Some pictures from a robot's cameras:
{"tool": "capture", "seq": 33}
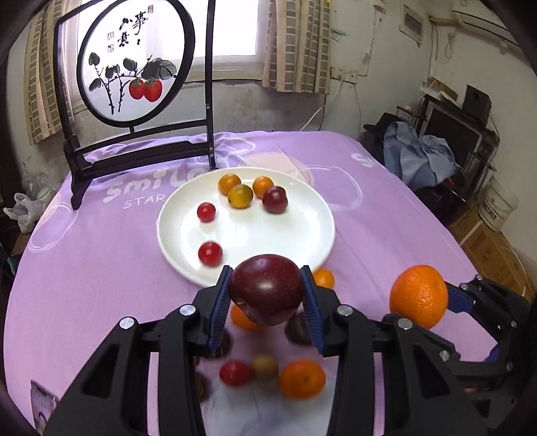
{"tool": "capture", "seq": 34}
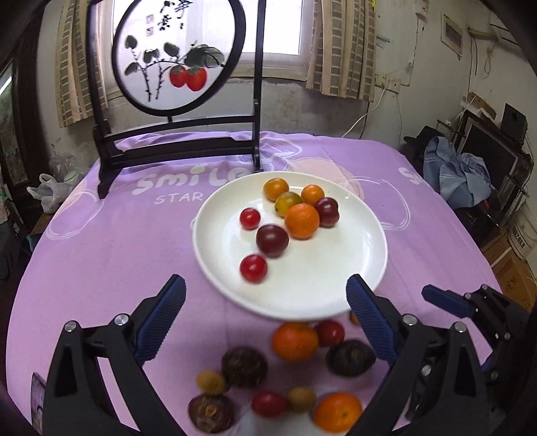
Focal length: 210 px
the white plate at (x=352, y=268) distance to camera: 0.245 metres
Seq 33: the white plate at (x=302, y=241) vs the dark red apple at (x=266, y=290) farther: the white plate
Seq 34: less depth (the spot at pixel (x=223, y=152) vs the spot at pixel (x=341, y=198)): the spot at pixel (x=341, y=198)
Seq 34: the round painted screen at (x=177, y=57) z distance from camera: 0.247 metres
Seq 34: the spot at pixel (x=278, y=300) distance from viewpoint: 0.213 metres
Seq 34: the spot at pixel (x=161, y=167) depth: 0.403 metres
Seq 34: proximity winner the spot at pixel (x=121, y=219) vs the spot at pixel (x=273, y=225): the spot at pixel (x=273, y=225)
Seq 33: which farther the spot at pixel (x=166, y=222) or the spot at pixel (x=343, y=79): the spot at pixel (x=343, y=79)
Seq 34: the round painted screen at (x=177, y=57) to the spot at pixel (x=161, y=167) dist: 0.238 metres
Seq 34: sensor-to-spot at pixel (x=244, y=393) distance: 0.143 metres
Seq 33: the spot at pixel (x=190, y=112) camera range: 0.885 metres
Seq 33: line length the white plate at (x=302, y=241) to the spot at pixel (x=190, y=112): 0.930 metres
